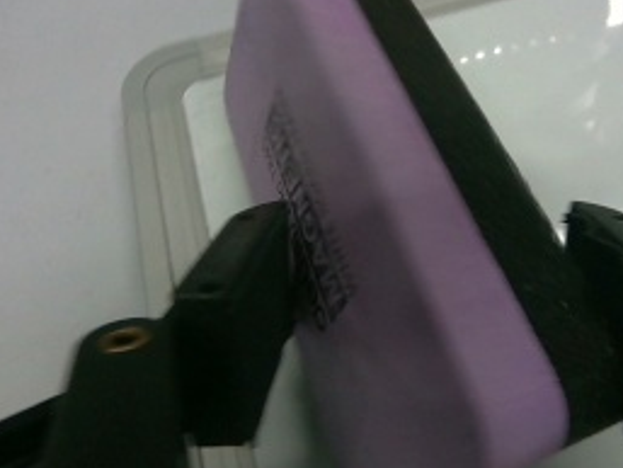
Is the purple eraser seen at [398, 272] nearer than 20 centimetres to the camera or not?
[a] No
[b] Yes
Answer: b
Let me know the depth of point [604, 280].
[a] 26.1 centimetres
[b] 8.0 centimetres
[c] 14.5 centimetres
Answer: b
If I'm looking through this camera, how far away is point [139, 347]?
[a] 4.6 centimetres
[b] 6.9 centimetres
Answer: b
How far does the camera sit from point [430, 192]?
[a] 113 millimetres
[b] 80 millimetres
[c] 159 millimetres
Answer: b
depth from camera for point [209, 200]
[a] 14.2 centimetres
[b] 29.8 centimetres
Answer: a
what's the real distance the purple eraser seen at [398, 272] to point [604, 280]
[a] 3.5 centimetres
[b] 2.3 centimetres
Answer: a
